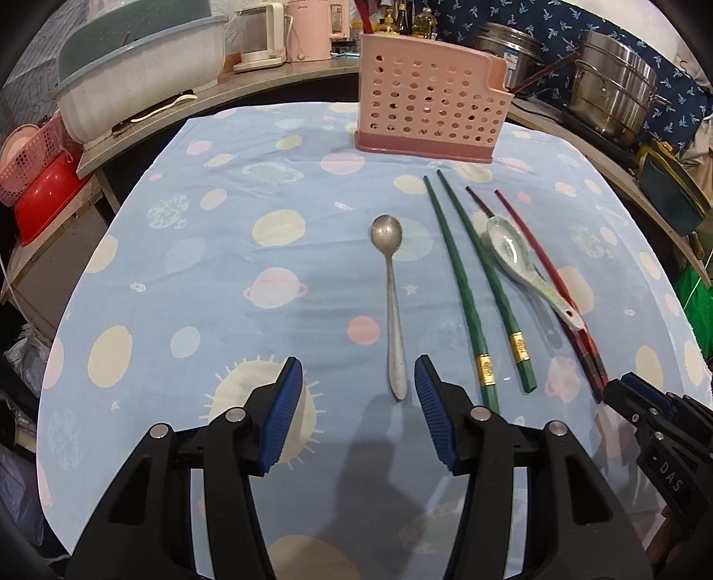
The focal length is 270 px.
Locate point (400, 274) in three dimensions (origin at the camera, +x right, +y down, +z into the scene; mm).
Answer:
(31, -11, 192)

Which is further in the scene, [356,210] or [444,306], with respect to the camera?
[356,210]

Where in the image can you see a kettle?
[263, 35]

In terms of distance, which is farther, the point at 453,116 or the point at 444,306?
the point at 453,116

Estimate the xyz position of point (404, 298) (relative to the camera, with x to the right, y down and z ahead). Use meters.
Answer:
(0.032, 0.006, 0.180)

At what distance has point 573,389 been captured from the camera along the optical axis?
136 millimetres

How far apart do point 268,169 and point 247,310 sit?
0.581 ft

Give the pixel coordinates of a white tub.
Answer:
(137, 80)

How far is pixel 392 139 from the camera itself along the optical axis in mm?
287

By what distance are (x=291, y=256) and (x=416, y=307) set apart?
9.7 cm

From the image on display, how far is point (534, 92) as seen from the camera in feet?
2.484

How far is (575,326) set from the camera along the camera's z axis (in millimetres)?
138

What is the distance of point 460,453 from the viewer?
0.064m

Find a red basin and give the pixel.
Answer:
(45, 200)

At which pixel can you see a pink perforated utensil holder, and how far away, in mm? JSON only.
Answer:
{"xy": [427, 116], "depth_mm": 258}

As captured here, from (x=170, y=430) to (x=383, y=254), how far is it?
17.5 centimetres

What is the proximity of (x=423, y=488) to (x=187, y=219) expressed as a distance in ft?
0.928

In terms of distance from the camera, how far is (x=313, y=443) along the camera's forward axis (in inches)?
4.92

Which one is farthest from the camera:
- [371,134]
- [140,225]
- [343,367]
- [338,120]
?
[338,120]

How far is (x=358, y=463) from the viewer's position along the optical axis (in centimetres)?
11.9

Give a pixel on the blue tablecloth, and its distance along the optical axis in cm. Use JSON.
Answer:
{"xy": [222, 277], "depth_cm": 18.6}

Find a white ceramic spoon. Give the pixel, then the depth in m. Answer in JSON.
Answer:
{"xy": [517, 254], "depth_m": 0.201}

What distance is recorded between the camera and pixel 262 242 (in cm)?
20.8
